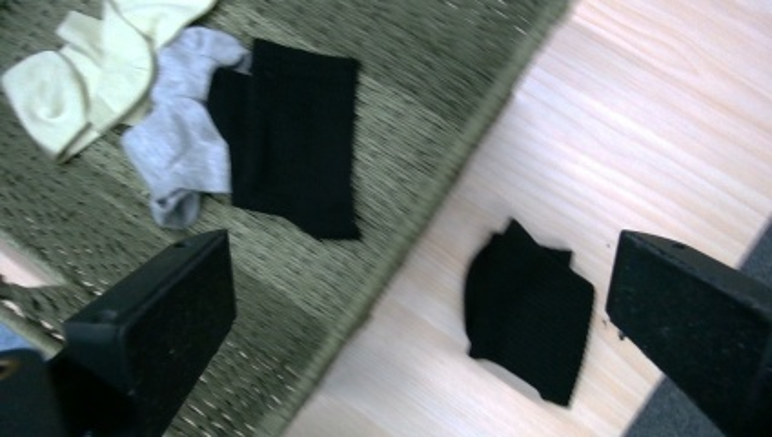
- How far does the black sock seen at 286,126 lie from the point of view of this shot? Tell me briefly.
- Looks like 25.7 centimeters.
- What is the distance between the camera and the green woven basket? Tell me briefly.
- 27.2 centimeters from the camera.
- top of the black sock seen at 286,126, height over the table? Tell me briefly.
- Its top is 4.8 centimeters up.
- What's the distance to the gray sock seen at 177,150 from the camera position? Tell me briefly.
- The camera is 26.6 centimeters from the gray sock seen at 177,150.
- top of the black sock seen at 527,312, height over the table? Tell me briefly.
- Its top is 2.8 centimeters up.
